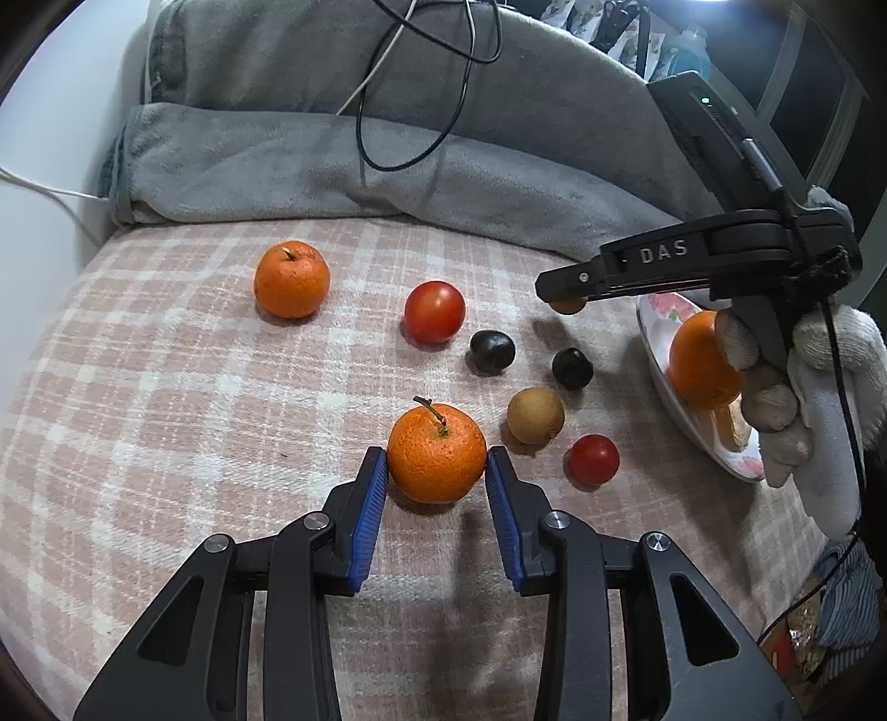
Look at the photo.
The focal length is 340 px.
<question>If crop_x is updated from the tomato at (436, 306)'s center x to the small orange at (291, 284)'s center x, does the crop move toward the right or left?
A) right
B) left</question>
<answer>B</answer>
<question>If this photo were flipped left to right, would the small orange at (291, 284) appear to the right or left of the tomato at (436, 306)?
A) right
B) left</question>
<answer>A</answer>
